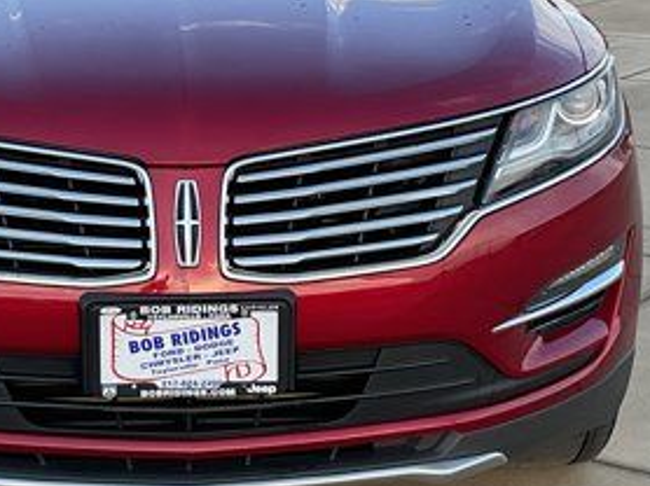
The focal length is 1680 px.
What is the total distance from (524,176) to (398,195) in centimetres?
28

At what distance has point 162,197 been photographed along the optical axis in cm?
288

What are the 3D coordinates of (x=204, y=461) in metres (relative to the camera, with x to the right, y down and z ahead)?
(-0.21, 0.39, 2.97)

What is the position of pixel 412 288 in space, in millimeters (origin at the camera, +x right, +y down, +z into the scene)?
(152, 79, 2959)

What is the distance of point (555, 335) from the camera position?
321 cm

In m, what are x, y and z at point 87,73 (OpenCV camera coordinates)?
(-0.43, -0.31, 3.05)

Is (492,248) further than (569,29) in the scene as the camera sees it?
No

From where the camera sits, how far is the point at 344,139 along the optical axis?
296cm

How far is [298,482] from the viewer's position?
9.74ft

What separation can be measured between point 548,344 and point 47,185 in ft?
3.23

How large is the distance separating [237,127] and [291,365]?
1.40 feet

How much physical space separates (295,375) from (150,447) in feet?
0.93

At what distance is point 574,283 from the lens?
3.19 m

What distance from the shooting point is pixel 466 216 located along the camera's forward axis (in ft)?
10.00

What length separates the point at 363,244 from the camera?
297cm

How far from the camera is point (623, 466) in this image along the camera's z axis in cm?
395

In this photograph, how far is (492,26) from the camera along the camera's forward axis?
134 inches

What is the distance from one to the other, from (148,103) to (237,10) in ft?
1.66

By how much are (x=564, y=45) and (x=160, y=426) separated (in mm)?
1161

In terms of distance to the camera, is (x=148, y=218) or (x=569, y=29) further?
(x=569, y=29)

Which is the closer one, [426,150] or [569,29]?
[426,150]
